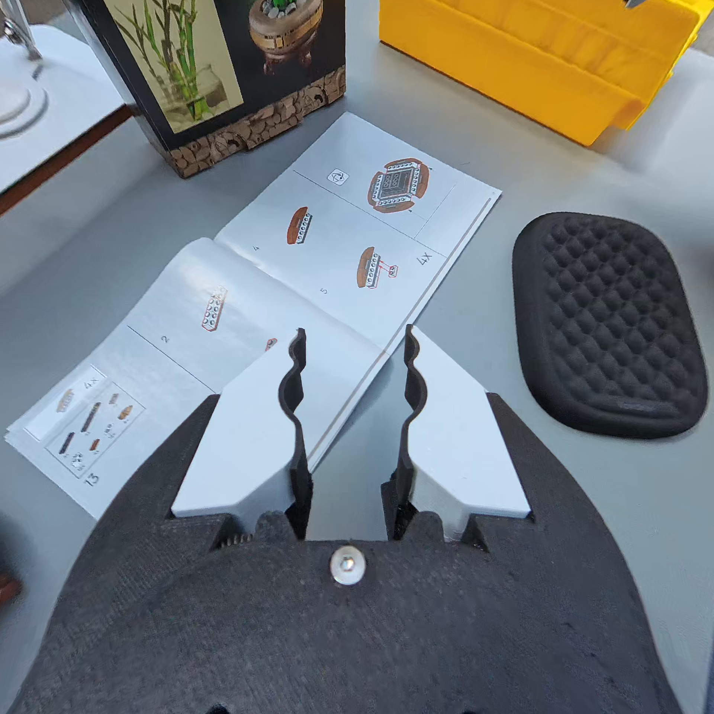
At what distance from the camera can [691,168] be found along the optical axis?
0.986 feet

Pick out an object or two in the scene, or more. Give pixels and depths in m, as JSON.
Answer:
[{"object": "open instruction booklet", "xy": [309, 293], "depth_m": 0.235}, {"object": "grey table", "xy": [96, 239], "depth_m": 0.245}, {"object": "yellow bin", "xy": [541, 58], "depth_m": 0.271}]

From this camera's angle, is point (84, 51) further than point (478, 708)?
Yes

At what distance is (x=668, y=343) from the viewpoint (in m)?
0.21

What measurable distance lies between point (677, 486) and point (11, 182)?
0.56m

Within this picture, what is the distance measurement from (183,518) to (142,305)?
0.716 ft

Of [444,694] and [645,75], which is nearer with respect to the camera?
[444,694]

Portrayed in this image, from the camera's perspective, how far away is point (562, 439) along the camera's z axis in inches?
8.21

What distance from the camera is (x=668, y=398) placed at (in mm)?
202

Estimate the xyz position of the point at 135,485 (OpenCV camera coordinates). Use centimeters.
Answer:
(-5.0, 2.9, 6.7)

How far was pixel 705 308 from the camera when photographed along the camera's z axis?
0.25m

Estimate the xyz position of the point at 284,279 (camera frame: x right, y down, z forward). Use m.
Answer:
(-0.058, -0.062, 0.239)

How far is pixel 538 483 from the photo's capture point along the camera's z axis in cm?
6.7

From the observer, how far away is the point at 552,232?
0.797ft

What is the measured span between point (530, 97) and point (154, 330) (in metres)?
0.41

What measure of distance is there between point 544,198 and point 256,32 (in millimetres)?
274

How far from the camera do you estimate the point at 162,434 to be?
0.653 ft

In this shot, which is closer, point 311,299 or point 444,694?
point 444,694
